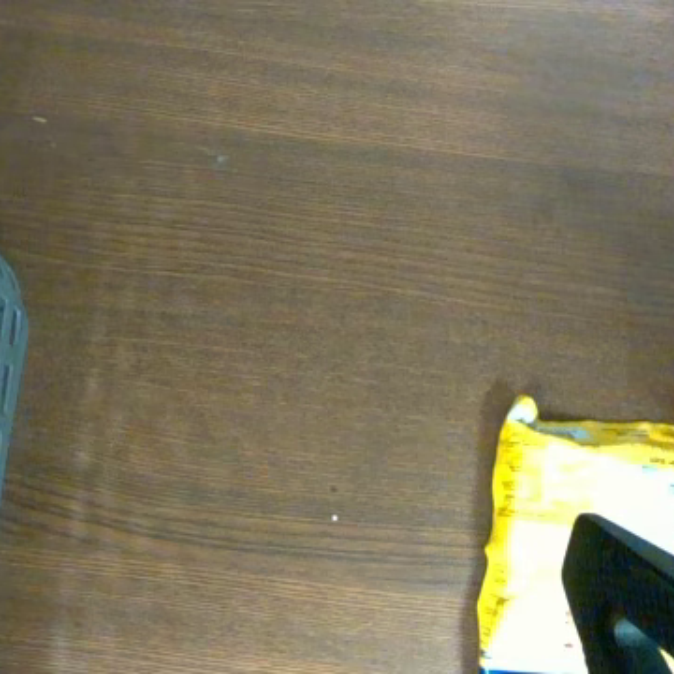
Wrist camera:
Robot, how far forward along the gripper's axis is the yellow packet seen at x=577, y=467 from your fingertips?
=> Approximately 20.7cm
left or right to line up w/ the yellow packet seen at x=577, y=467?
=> Right
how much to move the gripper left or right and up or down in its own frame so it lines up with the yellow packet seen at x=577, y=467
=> Right 17.6cm and down 14.5cm
